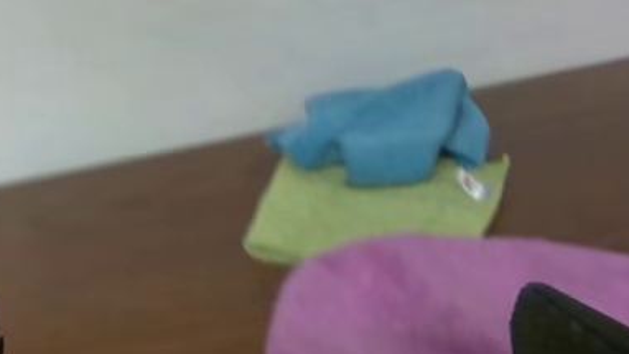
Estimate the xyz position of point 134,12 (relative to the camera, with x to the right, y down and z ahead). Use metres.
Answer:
(-0.206, -0.188, 0.578)

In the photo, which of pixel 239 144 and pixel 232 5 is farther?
pixel 239 144

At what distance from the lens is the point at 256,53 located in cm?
61.8

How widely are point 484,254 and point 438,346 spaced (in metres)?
0.084

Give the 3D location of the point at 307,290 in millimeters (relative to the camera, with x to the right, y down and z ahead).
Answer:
(-6, 74, 361)

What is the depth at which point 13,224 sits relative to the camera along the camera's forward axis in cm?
54.9

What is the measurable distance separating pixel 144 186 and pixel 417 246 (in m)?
0.333

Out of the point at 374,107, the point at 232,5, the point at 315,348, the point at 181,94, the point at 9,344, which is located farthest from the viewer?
the point at 181,94

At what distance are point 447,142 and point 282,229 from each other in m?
0.179

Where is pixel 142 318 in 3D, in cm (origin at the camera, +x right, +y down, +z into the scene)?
(-13.3, 10.9, 40.9)

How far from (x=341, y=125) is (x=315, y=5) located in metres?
0.158

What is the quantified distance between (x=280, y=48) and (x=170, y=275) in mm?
302

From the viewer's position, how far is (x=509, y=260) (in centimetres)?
36.1

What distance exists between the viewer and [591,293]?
12.33 inches

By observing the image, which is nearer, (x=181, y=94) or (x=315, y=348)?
(x=315, y=348)

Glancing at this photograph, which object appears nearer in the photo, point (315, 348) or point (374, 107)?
point (315, 348)

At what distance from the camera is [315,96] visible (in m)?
0.620

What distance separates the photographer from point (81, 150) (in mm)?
644

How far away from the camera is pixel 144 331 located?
1.302 feet

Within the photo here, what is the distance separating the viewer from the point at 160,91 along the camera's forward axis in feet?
2.046

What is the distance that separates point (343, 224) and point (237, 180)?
16.4 cm

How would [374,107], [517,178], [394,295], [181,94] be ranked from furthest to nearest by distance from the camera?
[181,94], [374,107], [517,178], [394,295]

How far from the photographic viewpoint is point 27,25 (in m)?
0.568
